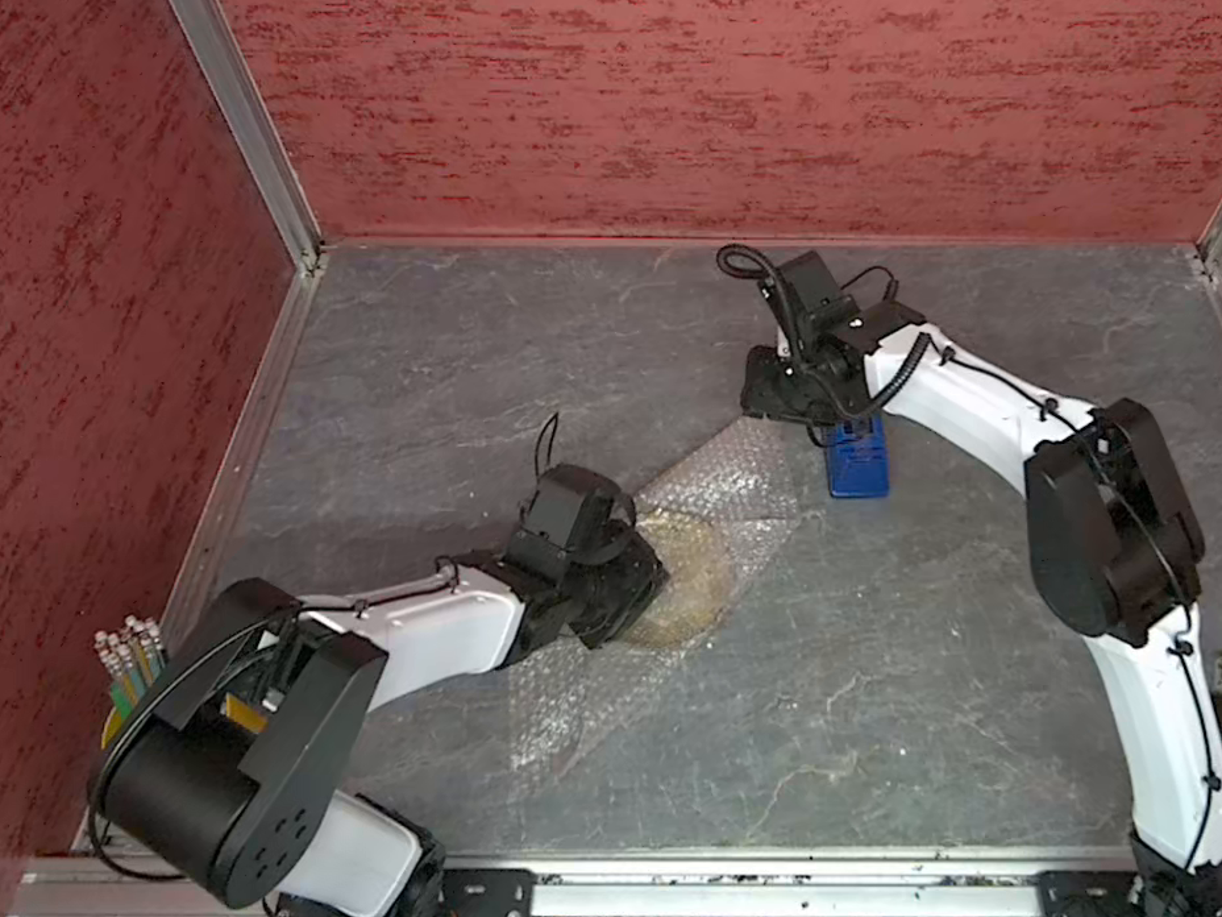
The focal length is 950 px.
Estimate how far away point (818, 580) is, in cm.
94.7
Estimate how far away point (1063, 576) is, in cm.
59.7
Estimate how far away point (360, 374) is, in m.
1.106
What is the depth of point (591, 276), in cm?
120.3
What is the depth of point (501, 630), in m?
0.640
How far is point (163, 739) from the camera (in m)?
0.456
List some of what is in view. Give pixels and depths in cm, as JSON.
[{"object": "bundle of pencils", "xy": [133, 652], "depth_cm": 71.6}]
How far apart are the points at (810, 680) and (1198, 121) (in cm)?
78.1
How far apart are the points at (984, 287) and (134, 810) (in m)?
1.008
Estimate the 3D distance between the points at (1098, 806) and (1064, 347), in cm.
52.3
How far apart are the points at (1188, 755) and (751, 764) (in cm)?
36.5
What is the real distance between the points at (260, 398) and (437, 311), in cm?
23.1
